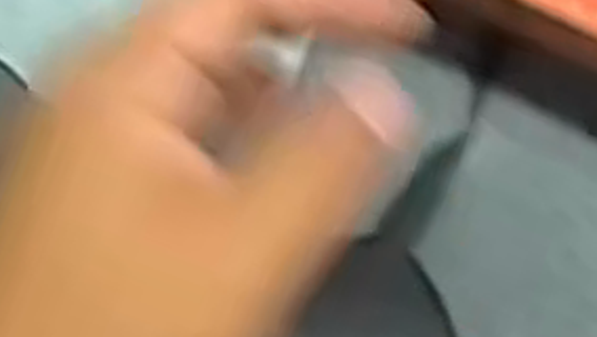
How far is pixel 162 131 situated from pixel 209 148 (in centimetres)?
1.1

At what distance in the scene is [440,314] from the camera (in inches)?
16.62

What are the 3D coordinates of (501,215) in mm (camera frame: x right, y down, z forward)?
(61, 14, 432)

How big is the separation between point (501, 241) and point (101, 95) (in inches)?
6.86

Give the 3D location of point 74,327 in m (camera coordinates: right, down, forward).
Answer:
(-0.044, 0.031, 0.285)

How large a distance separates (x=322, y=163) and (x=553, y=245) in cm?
14.6

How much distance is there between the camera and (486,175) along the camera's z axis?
0.437 m

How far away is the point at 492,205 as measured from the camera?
433 mm

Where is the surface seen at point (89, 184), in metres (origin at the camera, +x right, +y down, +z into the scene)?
(-0.041, 0.003, 0.287)

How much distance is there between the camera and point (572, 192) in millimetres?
436

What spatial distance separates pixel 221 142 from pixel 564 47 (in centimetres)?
13.3

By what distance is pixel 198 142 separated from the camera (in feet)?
0.975

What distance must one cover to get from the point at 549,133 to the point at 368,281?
0.073m

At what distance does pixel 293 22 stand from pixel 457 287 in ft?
0.448

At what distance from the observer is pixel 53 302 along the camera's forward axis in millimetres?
283

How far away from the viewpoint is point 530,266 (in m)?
0.427

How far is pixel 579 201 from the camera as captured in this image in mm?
436

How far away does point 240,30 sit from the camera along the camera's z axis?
307 mm
